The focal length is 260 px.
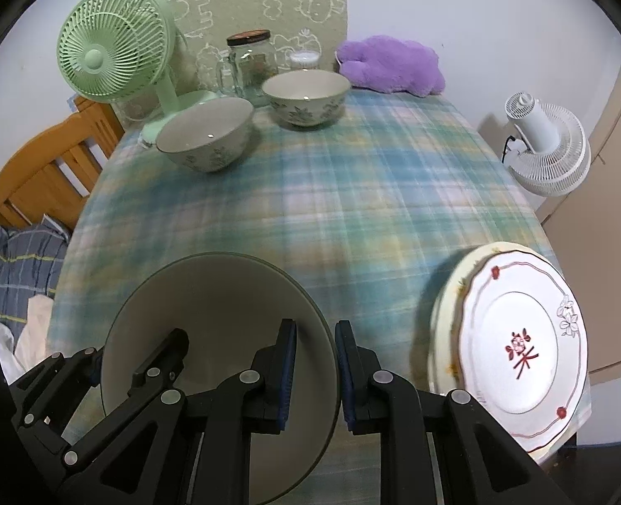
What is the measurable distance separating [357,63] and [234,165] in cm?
32.3

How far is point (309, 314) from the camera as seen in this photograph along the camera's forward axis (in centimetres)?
10.6

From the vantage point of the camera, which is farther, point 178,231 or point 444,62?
point 444,62

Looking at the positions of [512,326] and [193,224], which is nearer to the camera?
[512,326]

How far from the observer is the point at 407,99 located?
415 mm

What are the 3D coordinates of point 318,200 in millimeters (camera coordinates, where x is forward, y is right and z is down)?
(277, 9, -57)

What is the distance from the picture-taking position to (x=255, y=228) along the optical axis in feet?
0.856

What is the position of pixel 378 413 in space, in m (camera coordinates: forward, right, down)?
(0.063, 0.020, 0.047)

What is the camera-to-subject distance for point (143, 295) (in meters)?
0.119

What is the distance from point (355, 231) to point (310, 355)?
0.171 metres

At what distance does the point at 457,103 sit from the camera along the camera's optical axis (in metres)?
0.525

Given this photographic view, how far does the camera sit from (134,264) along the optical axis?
9.62 inches

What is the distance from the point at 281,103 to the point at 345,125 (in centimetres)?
11.3

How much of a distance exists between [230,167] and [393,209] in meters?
0.211

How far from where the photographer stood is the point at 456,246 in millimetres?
242

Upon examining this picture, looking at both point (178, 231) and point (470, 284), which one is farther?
point (178, 231)

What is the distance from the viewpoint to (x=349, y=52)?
0.386m
